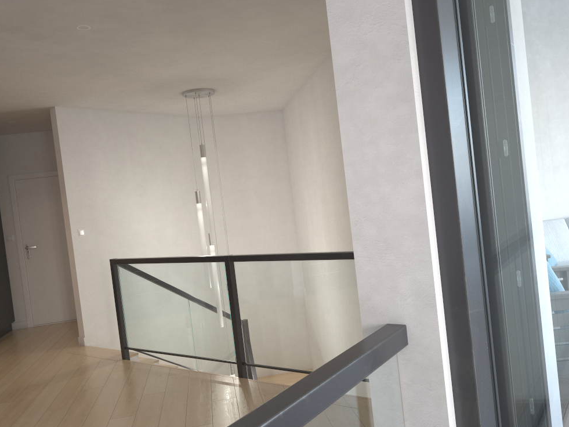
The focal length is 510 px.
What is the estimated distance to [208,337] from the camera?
4397mm

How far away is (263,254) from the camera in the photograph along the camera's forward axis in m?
3.93

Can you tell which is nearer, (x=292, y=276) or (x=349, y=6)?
(x=349, y=6)

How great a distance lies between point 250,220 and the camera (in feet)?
25.2

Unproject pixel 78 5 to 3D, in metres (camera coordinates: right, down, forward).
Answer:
(-1.23, -1.24, 3.06)

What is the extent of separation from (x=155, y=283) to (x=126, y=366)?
854 mm

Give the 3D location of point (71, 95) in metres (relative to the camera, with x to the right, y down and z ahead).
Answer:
(-2.19, -1.21, 5.29)

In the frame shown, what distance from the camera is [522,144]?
1.20 meters

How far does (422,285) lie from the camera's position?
120 centimetres

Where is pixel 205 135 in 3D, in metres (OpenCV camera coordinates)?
(-1.17, -1.14, 7.54)

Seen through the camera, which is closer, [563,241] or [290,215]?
[563,241]

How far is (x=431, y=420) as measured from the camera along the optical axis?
1.22m

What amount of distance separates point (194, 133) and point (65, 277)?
8.99 ft

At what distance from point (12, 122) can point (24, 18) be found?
3.57 meters

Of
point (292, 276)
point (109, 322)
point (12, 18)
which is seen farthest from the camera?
point (109, 322)

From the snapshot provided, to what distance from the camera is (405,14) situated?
1.16 meters

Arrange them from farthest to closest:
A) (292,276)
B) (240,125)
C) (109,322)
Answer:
1. (240,125)
2. (109,322)
3. (292,276)

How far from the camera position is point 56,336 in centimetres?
642

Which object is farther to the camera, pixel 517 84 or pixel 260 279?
pixel 260 279

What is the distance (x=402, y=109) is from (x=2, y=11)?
284 centimetres

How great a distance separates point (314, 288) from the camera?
3707 mm

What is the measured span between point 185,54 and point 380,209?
11.5 feet

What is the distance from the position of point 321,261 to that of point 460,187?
8.18 ft
